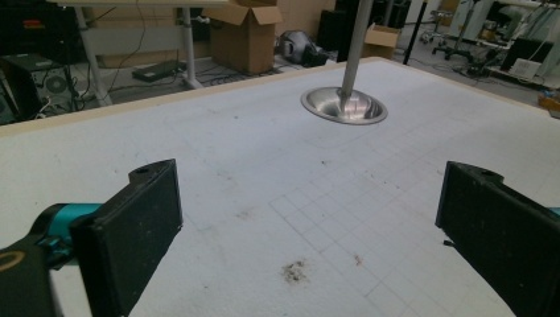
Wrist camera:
Prompt: Is it the case that the spot at pixel (476, 74) is closer to the camera than the spot at pixel (332, 303)?
Response: No

Prompt: Out of the spot at pixel (494, 86) and the spot at pixel (385, 97), which is closer in? Reply in plain English.
Response: The closer one is the spot at pixel (385, 97).

Prompt: From the camera's point of view, is the spot at pixel (205, 74) more than 1.4 m away?
Response: Yes

Prompt: Report the depth value at the spot at pixel (394, 214). (in m) Reply in plain English.
Response: 0.29 m from the camera.

Prompt: What's the as-the-crow-flies distance from the spot at pixel (205, 74) to the spot at pixel (494, 86), in m? Reply in plain English.
Response: My estimate is 2.74 m.

Prompt: Depth to the spot at pixel (144, 81), please. (in m) Reply in plain English.
Response: Approximately 2.08 m.

